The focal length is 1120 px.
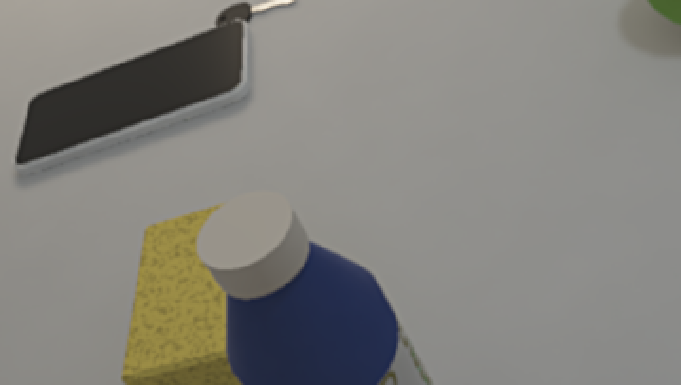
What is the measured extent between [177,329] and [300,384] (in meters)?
0.143

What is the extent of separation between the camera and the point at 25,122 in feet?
2.252

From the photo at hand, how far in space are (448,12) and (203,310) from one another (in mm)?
240

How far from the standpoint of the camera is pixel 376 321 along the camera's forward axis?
33.6 centimetres

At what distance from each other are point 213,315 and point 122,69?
274mm

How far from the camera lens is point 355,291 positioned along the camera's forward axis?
335 mm

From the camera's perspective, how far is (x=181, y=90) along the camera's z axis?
64.5cm

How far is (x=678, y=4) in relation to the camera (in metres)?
0.504

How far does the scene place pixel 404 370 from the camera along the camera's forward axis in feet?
1.152

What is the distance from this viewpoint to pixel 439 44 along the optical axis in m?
0.598

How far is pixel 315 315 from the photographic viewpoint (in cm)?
32.5

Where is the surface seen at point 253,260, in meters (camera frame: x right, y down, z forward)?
(-0.024, 0.019, 0.310)

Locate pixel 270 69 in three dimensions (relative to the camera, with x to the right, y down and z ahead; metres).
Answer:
(-0.040, -0.070, 0.641)

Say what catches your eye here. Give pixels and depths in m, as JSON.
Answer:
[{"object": "phone", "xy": [135, 97], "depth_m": 0.658}, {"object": "key", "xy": [249, 12], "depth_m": 0.687}, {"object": "bottle", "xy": [338, 378], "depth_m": 0.329}]
